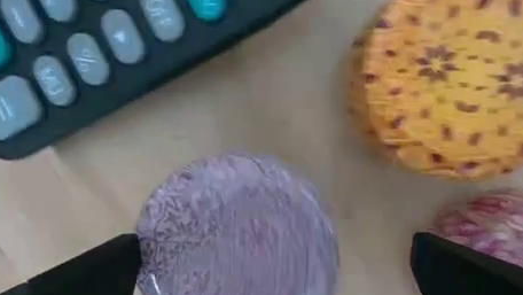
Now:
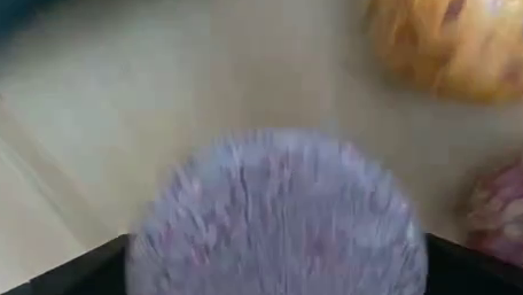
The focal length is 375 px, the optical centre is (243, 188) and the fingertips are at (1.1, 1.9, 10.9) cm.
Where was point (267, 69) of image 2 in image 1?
[277, 145]
